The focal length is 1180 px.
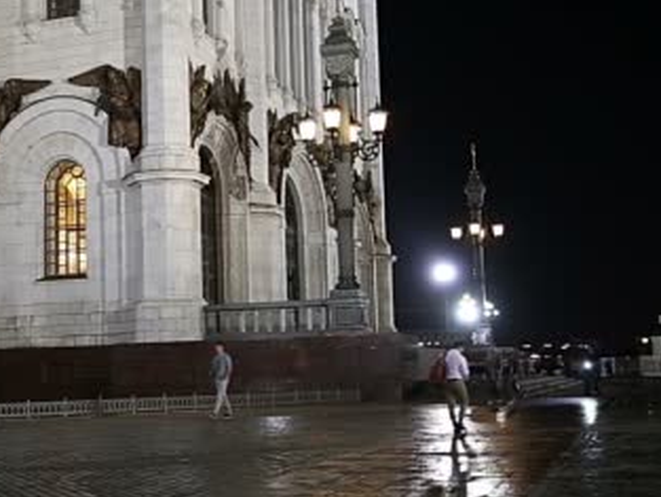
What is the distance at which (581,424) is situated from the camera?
2090 cm

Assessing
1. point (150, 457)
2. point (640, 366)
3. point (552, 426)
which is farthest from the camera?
point (640, 366)

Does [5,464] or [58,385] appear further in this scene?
[58,385]

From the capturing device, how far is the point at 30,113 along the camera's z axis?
1233 inches

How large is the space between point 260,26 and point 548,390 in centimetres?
1568

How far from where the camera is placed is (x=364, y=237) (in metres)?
53.0

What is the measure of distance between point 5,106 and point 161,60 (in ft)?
15.3

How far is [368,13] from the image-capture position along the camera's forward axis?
5650 cm

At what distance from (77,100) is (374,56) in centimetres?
2747

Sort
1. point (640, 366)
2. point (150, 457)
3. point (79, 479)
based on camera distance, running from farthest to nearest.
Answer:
point (640, 366) → point (150, 457) → point (79, 479)

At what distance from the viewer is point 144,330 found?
2934 centimetres

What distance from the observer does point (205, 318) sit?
30122 millimetres

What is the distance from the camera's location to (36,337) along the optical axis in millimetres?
30732

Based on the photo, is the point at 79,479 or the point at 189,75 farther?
the point at 189,75

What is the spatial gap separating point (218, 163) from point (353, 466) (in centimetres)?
2175

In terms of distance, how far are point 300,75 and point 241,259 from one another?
1236cm

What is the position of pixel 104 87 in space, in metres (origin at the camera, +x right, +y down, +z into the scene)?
(-5.94, -4.23, 30.74)

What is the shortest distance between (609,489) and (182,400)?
17.7 meters

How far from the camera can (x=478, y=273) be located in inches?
1652

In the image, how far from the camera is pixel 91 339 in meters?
30.4

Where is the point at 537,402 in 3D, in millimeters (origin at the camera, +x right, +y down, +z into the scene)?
(5253, 3941, 30902)

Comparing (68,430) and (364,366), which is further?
(364,366)

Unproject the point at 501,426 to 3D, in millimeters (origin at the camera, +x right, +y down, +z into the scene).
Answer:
(2875, 3004, 20404)
